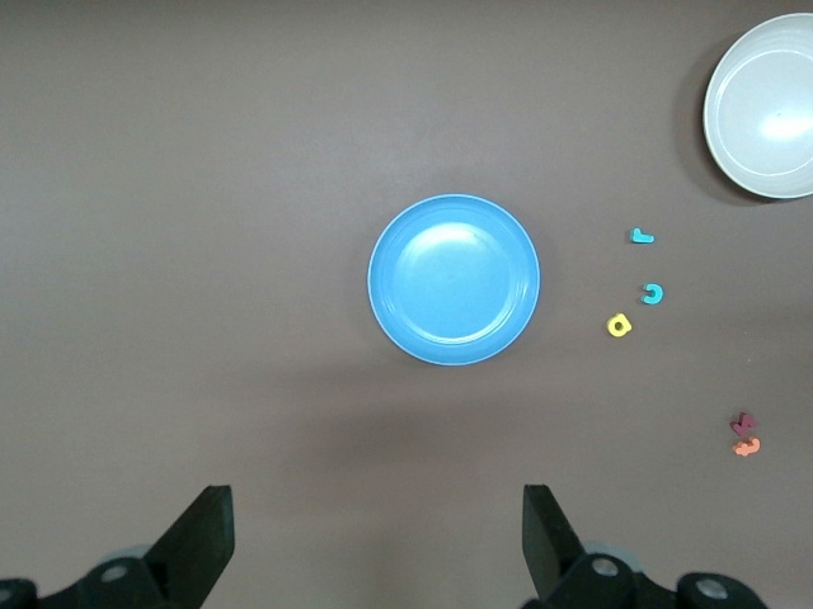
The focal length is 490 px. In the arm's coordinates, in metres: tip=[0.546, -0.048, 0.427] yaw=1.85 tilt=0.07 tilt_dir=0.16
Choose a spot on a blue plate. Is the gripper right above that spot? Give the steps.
Blue plate: at (452, 278)
Going straight down, the gripper lands at: (404, 307)
Error right in the picture ≈ 0.058 m
Error up in the picture ≈ 0.032 m
Picture right, in the arm's axes = (cos(yaw), sin(yaw)) = (cos(1.85), sin(1.85)) = (-0.276, 0.961)
Picture up, in the arm's axes = (-sin(yaw), cos(yaw)) = (-0.961, -0.276)
Move = error right · picture right + error up · picture up = 0.058 · (-0.276, 0.961) + 0.032 · (-0.961, -0.276) = (-0.047, 0.047) m
New position = tip + move = (0.546, -0.048) + (-0.047, 0.047) = (0.499, -0.001) m
Length of the move = √((-0.047)² + 0.047²) = 0.066 m
Lined up (within 0.02 m)? 0.066 ≥ 0.02, so no
